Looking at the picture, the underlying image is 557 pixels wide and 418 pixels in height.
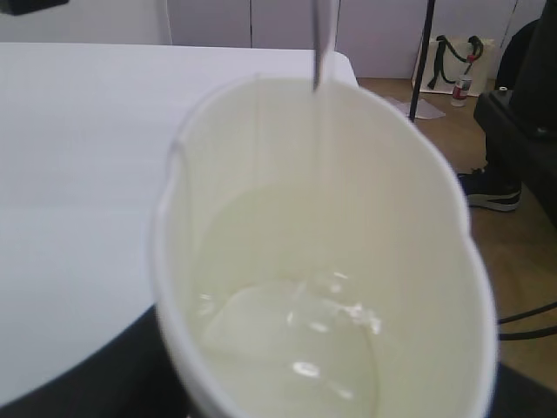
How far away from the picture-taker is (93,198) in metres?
0.302

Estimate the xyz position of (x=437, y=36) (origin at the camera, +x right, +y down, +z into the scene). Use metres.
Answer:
(0.730, -0.729, 1.984)

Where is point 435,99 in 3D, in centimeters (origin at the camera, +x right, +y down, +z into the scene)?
(73.3, -44.4, 201.1)

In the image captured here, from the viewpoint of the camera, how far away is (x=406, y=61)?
6.807 feet

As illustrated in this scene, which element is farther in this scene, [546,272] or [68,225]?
[546,272]

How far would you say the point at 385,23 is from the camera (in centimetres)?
196.6

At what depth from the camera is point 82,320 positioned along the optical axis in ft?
0.741

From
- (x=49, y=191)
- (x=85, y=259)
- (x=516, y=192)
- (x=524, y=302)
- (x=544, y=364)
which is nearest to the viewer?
(x=85, y=259)

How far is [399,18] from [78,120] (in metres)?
1.875

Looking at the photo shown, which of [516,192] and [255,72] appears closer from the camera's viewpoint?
[255,72]

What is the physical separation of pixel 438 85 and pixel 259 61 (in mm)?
1755

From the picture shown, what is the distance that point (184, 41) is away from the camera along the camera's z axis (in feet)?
6.466

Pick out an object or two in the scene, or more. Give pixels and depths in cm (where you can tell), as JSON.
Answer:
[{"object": "black stand pole", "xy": [424, 51]}, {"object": "stream", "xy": [320, 51]}, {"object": "bag", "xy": [448, 61], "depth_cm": 197.0}, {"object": "cup", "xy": [347, 218]}]

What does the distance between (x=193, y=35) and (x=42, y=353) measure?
1937mm

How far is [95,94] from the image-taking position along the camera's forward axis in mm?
425

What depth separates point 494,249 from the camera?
4.186 ft

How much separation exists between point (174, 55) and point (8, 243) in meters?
0.316

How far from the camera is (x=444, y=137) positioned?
69.27 inches
